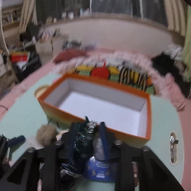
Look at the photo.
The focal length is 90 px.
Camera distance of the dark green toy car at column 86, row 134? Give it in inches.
Around 4.5 inches.

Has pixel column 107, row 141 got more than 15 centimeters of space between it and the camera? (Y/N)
N

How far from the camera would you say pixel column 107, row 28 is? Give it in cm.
Depth: 108.9 centimeters.

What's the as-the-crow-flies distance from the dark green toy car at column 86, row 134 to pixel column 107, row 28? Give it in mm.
I get 1418 millimeters.

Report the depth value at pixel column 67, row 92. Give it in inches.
Pixel column 67, row 92 sits about 11.6 inches away.

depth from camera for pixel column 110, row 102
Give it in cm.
27.3 centimeters.

